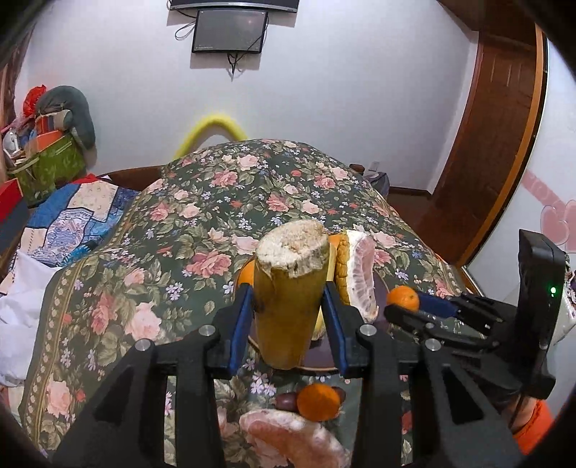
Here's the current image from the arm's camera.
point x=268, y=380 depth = 7.0 inches.
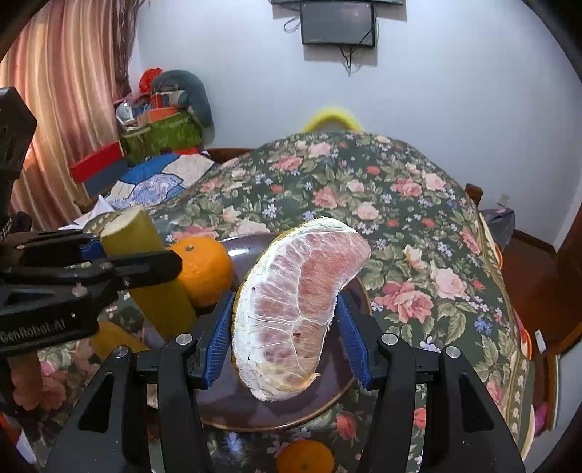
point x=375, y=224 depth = 12.1 inches.
